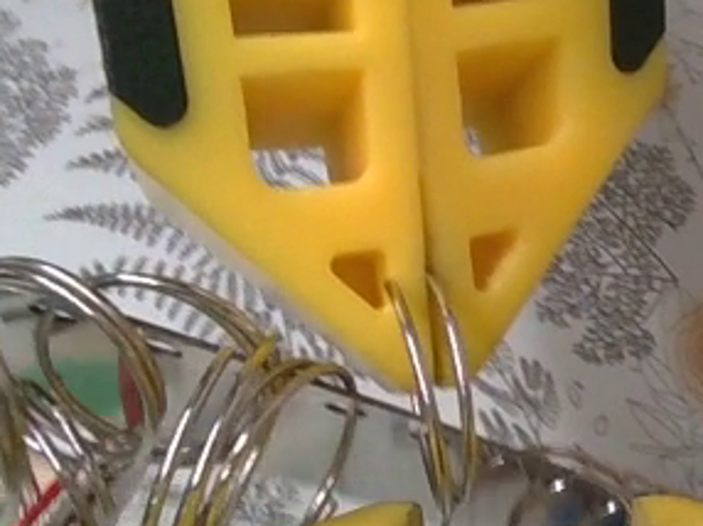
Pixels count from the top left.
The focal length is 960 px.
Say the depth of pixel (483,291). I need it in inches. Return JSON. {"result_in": 3.6}
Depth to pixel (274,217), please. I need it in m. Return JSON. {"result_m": 0.085}
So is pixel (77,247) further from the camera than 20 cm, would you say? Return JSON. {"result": true}
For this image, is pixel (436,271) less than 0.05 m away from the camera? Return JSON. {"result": false}
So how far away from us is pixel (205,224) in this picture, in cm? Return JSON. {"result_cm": 8.6}
